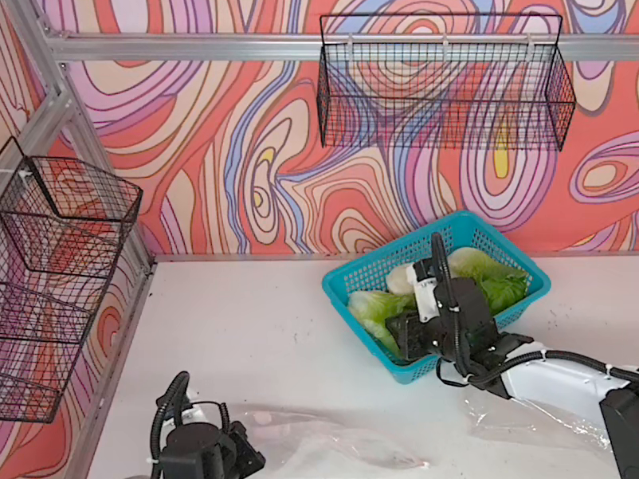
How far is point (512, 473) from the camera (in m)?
0.929
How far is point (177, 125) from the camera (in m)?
1.034
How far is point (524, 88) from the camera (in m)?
1.000
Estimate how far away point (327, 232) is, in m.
1.218
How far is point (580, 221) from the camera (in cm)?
120.5
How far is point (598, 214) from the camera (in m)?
1.193
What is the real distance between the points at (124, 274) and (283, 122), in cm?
47.2
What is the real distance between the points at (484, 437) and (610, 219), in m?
0.551
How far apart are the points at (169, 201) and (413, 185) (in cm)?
48.5
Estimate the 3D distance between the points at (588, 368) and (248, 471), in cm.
44.1
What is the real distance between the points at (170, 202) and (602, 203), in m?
0.858
